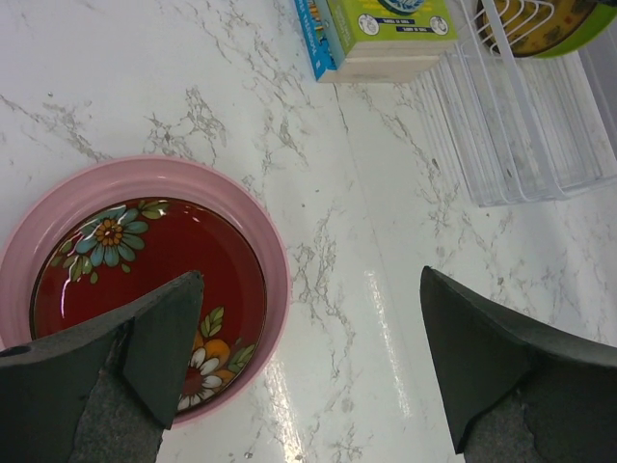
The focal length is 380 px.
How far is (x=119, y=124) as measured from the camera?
31.1 cm

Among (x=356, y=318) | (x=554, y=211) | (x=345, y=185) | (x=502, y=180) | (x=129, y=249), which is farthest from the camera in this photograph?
(x=554, y=211)

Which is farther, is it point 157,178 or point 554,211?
point 554,211

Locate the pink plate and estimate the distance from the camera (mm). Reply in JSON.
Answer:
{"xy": [145, 178], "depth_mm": 295}

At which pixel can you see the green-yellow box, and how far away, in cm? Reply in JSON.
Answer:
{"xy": [386, 29], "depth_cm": 36.4}

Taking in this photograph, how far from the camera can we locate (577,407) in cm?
6.0

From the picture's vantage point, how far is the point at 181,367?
0.125 m

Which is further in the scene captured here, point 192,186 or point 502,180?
point 502,180

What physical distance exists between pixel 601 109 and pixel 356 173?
1.909 feet

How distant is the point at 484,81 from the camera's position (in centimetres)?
52.3

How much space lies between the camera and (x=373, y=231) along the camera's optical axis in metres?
0.393

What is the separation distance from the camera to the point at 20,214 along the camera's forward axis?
10.63 inches

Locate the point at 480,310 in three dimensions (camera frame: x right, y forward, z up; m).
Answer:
(0.044, 0.100, -0.020)

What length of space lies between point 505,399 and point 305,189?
0.303m

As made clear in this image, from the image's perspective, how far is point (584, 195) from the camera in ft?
1.857

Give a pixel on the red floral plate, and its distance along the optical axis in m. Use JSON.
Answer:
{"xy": [164, 259], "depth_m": 0.292}

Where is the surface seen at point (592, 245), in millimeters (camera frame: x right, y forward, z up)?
(408, 547, -18)

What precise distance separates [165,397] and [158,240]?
0.199 m

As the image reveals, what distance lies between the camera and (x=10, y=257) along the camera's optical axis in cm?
23.8

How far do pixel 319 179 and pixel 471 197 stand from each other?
20.7cm
